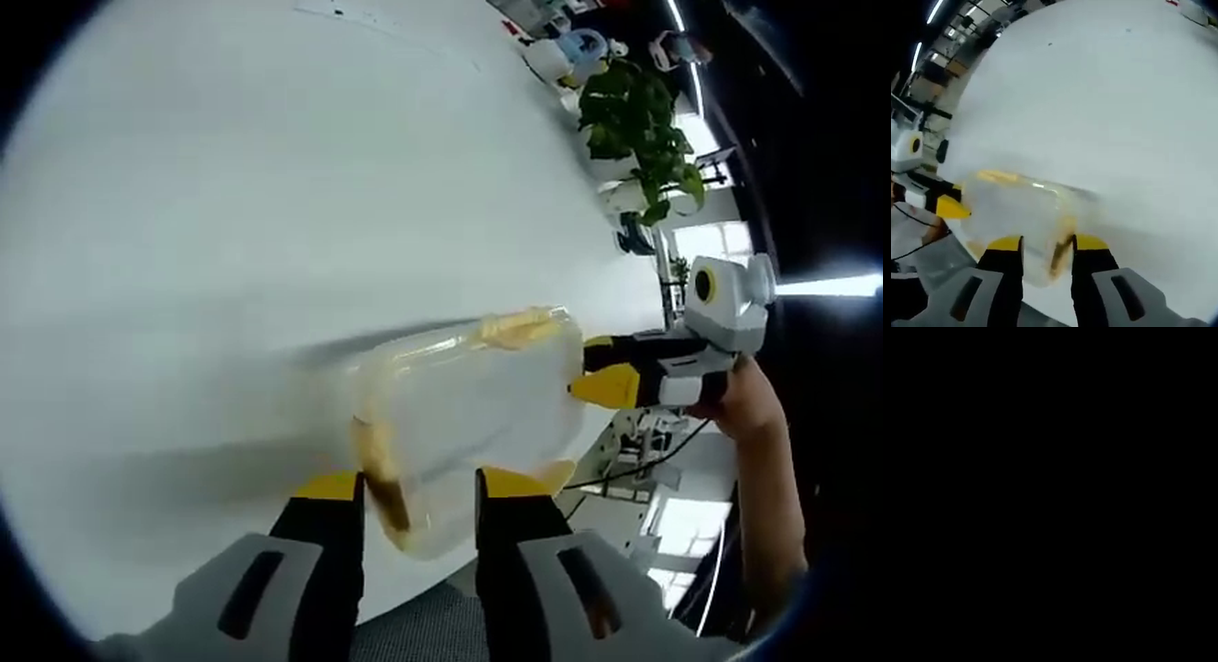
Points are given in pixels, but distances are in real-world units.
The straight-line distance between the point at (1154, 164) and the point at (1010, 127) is 26.0 centimetres.
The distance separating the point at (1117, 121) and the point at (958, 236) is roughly 47.0 centimetres.
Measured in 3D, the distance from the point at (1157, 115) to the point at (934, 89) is 604.1 centimetres.
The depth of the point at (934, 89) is 330.9 centimetres.
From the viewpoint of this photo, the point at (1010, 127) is 27.9 centimetres away.
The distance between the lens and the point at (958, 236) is 30.9 centimetres.
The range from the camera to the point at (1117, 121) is 18.0 centimetres.
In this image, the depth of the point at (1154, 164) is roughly 14.7 centimetres.
